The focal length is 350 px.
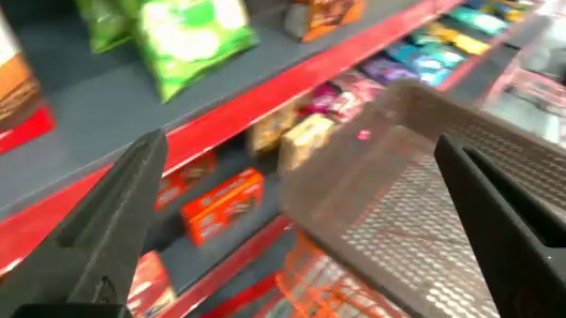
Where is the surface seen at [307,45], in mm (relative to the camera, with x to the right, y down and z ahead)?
(34, -160, 490)

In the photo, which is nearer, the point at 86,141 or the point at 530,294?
the point at 530,294

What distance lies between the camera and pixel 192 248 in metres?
0.680

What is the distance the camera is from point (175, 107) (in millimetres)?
399

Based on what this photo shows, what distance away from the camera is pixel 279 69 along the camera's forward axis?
0.456m

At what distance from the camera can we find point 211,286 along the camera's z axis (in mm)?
679

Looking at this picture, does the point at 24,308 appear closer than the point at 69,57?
Yes

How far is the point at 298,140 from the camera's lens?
28.49 inches

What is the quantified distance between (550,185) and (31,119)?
0.628m

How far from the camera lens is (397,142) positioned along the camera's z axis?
1.762 feet

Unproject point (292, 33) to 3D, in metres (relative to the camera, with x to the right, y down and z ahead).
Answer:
(0.013, -0.180, 0.497)

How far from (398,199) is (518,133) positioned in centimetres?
18.0

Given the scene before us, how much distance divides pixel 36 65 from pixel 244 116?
257mm

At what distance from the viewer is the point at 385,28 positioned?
57.0cm

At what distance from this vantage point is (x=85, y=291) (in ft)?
0.222

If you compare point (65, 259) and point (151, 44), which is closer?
point (65, 259)

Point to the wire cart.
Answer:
[420, 207]

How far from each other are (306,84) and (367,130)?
0.109 m
